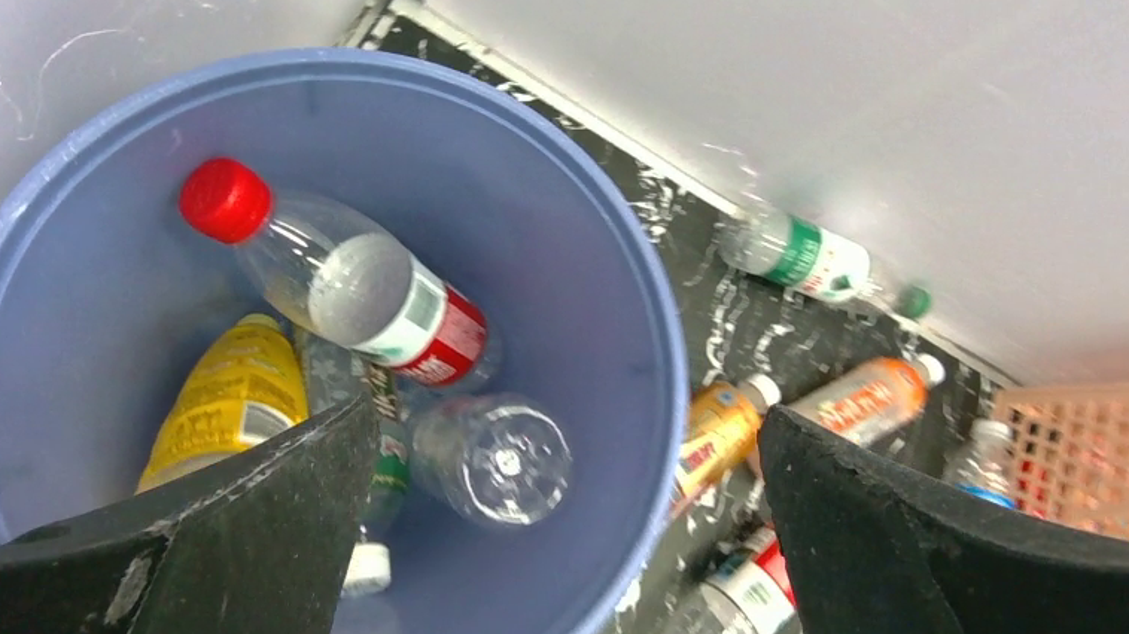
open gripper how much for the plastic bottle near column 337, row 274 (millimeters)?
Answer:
about 62 mm
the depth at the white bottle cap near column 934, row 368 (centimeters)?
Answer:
about 62.8 cm
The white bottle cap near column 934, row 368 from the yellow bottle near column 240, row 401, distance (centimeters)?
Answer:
about 60.8 cm
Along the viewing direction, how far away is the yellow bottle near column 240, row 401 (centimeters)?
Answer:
about 28.9 cm
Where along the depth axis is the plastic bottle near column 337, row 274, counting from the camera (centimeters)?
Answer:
about 30.8 cm
